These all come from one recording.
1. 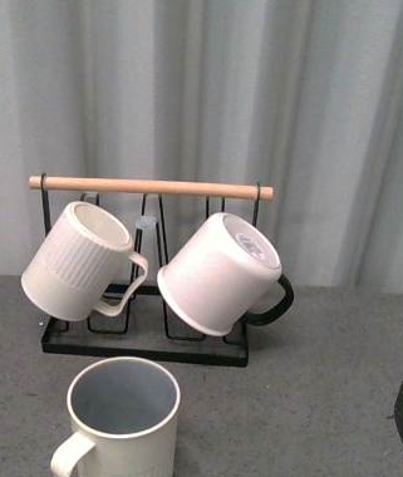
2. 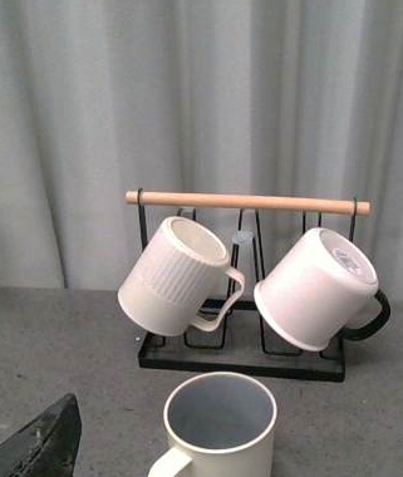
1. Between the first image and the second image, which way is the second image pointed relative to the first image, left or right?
left
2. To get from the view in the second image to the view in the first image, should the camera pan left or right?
right
